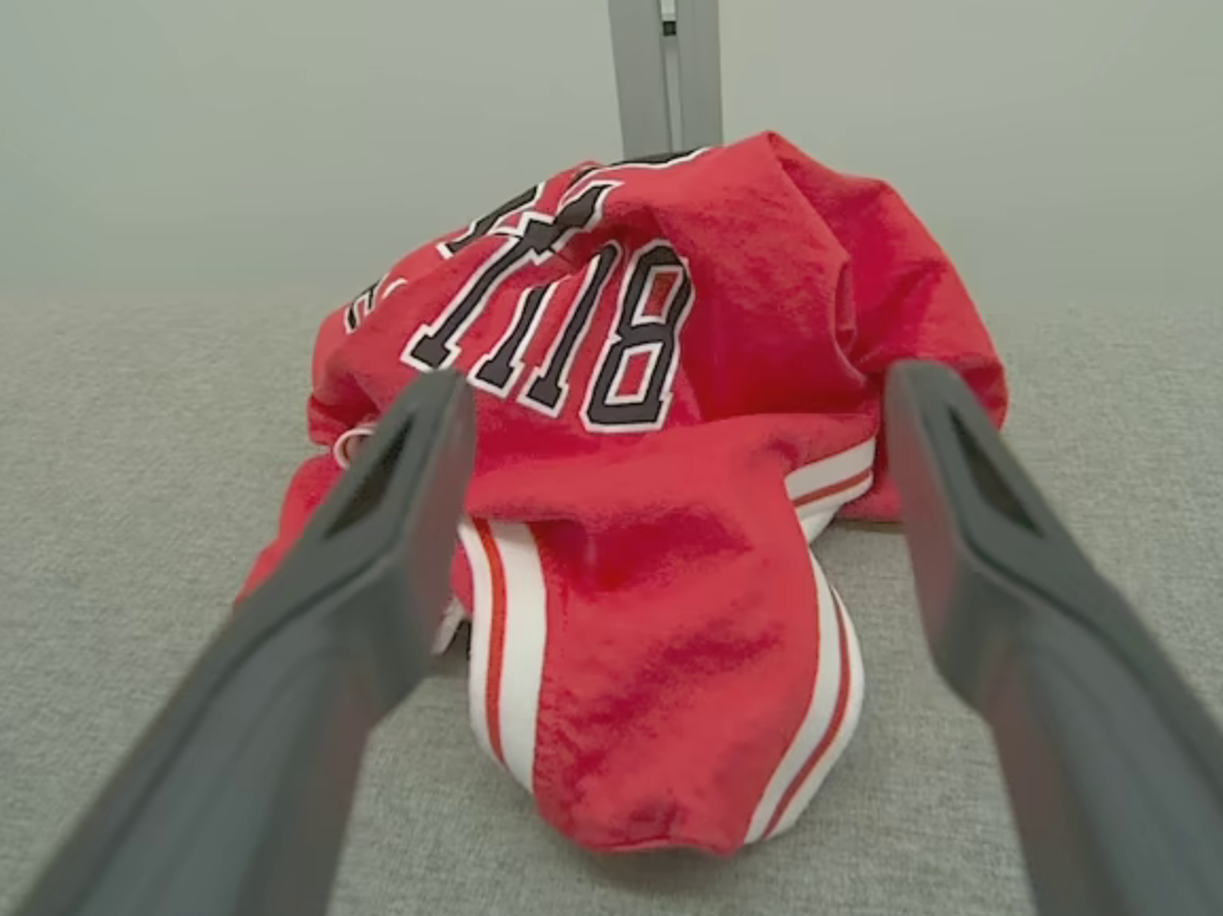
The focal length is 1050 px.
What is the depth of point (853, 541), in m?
0.32
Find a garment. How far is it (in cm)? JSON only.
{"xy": [675, 310], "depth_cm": 31.1}
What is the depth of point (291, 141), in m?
0.86
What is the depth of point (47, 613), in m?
0.32
